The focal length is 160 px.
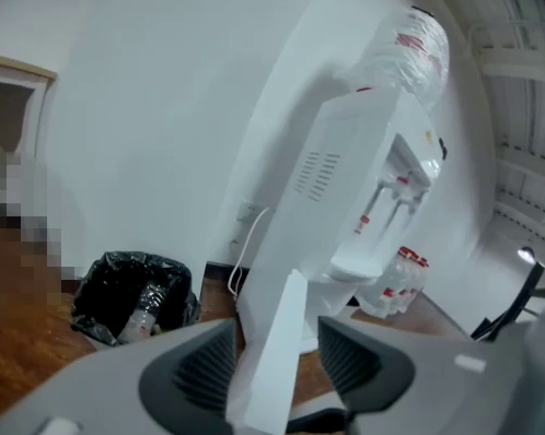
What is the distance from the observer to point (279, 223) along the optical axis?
48.8cm

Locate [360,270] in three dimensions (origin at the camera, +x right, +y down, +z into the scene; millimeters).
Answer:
(207, 120, 347)

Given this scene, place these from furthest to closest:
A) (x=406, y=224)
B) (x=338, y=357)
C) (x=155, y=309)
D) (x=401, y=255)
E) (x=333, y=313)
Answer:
(x=401, y=255), (x=333, y=313), (x=406, y=224), (x=155, y=309), (x=338, y=357)

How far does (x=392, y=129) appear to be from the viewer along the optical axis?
0.813ft

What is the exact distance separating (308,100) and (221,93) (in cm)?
42.2

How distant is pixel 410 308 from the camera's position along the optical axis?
3.901ft

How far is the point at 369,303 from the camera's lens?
2.989 feet

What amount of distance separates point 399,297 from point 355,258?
1021 millimetres

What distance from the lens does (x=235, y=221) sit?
0.667m

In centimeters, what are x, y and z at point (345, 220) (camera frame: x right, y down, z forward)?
(13.3, 0.3, 28.9)

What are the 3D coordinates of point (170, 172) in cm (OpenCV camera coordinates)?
(-21.8, -10.3, 31.9)

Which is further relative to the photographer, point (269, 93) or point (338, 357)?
point (269, 93)

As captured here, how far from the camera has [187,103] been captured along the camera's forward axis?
0.286m

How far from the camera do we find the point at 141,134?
0.272 m

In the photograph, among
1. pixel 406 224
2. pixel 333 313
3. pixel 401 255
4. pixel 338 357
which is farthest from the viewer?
pixel 401 255

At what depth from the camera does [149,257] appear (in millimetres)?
324

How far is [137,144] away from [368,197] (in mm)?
469

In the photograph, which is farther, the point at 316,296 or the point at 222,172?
the point at 316,296

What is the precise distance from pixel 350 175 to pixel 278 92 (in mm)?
471

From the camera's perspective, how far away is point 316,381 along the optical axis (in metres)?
0.406

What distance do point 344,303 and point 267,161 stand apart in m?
0.591

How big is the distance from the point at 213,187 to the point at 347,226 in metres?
0.295

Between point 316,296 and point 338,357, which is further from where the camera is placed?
point 316,296
